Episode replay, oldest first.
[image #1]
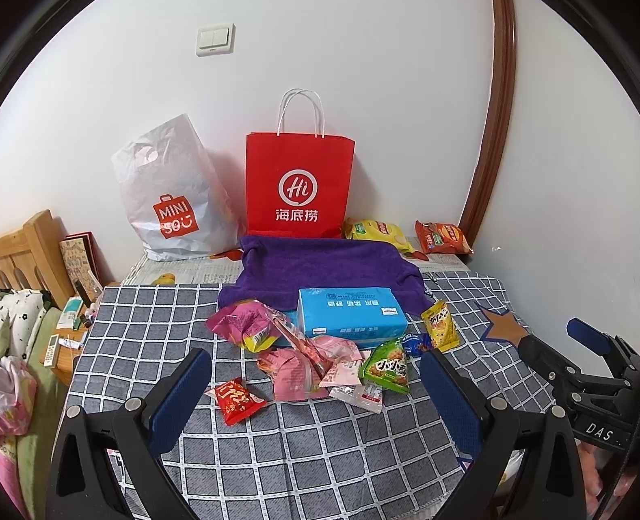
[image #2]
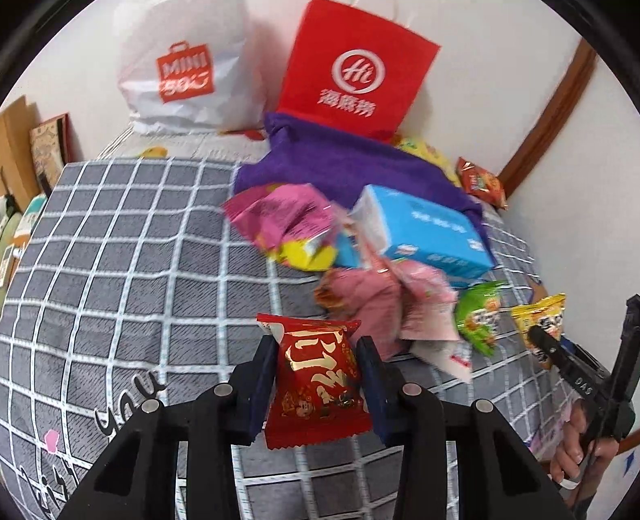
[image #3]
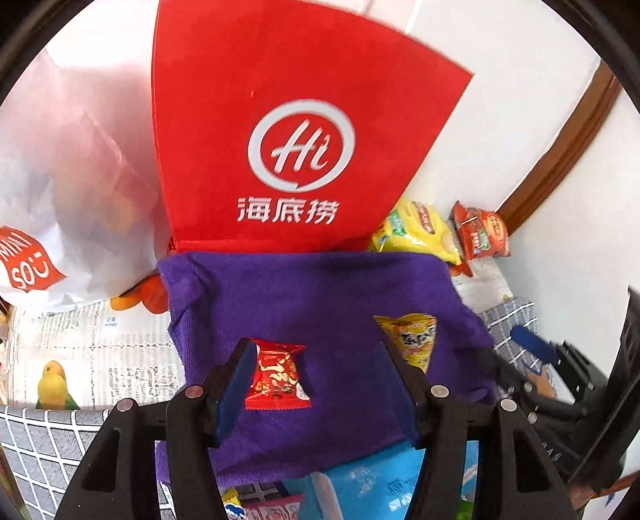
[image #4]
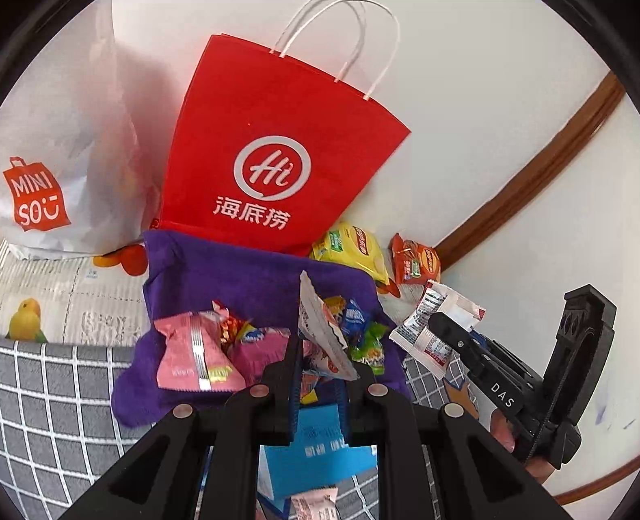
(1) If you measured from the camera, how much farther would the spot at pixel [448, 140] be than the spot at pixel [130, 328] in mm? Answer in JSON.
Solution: {"value_mm": 178}
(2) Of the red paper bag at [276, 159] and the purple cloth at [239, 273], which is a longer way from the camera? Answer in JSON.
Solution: {"value": "purple cloth"}
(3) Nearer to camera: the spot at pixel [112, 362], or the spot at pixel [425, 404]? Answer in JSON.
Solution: {"value": "spot at pixel [112, 362]"}
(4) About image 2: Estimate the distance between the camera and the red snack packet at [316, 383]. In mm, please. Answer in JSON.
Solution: {"value_mm": 90}
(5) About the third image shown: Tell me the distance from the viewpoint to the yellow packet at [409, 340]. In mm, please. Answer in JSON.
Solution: {"value_mm": 238}
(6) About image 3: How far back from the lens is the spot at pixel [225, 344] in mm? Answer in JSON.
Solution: {"value_mm": 218}
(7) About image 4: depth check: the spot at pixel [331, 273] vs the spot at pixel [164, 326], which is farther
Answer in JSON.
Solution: {"value": "spot at pixel [331, 273]"}
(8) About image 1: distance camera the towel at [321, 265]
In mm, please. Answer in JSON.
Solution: {"value_mm": 548}
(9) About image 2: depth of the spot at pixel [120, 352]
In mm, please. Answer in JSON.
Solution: {"value_mm": 124}
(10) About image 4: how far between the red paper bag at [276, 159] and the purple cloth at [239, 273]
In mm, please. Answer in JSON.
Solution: {"value_mm": 162}
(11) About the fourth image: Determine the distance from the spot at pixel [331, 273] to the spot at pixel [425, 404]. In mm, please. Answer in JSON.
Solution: {"value_mm": 288}
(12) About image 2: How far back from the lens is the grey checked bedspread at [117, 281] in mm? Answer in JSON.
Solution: {"value_mm": 156}
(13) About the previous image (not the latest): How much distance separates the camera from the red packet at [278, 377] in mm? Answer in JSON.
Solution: {"value_mm": 194}
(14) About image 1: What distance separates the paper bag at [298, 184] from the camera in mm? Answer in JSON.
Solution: {"value_mm": 529}
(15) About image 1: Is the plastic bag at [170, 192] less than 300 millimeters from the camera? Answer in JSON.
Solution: {"value": false}
